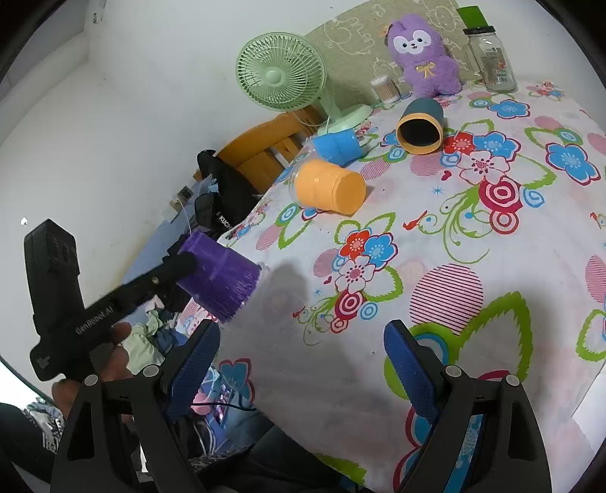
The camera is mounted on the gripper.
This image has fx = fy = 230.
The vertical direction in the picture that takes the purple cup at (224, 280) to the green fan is up.
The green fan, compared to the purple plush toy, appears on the left side in the image.
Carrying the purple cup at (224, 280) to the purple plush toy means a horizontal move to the right in the frame.
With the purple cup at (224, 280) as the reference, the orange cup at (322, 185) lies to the right in the picture.
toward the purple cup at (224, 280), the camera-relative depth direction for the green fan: closer
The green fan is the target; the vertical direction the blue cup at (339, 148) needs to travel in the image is up.
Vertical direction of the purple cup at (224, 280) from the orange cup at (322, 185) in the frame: down
